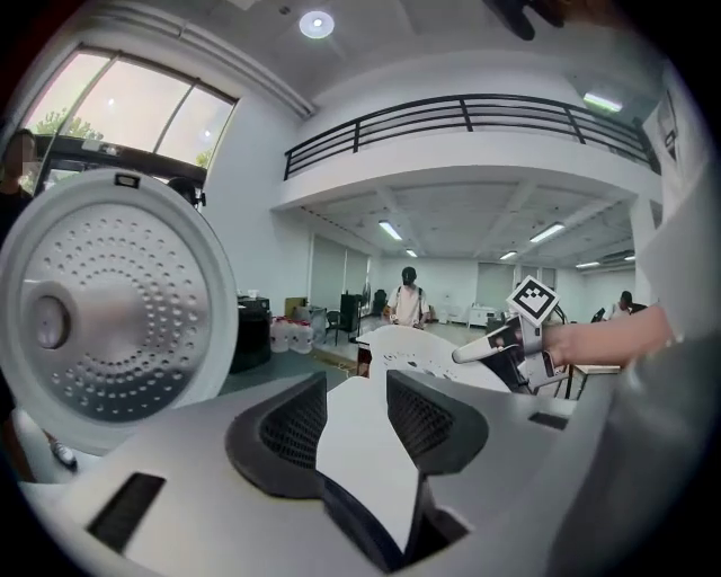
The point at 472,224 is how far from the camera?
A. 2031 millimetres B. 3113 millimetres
B. 3113 millimetres
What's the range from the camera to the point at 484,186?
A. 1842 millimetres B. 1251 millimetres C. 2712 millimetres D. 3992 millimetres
A. 1842 millimetres
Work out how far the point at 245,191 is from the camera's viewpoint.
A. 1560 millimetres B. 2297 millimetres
B. 2297 millimetres
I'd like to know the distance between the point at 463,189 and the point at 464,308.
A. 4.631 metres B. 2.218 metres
A. 4.631 metres
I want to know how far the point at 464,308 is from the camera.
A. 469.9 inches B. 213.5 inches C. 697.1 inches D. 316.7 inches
B. 213.5 inches
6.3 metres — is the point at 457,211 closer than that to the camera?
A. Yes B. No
A. Yes
